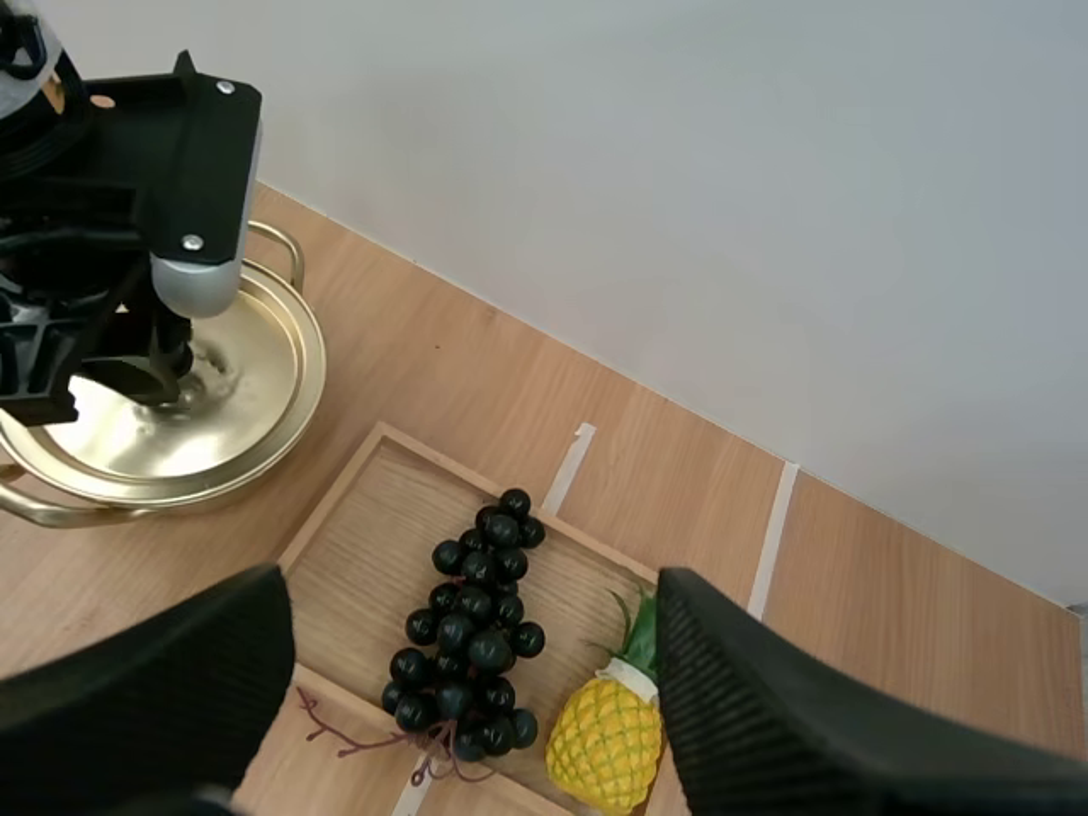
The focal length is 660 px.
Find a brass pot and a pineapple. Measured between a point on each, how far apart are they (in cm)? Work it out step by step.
Brass pot: pixel (133, 459), depth ~ 34.5 cm
Pineapple: pixel (602, 755), depth ~ 34.0 cm
Offset across the image ~ 29.1 cm
Depth offset = 34.5 - 34.0 = 0.5 cm
Straight-line distance = sqrt(offset across the image**2 + depth offset**2) = sqrt(29.1**2 + 0.5**2) = 29.1 cm
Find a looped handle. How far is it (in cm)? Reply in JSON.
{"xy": [46, 514], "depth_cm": 30.3}
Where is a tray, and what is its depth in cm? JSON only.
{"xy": [357, 561], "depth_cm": 40.9}
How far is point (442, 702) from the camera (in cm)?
34.2
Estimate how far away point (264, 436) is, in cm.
36.5
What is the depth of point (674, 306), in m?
0.46
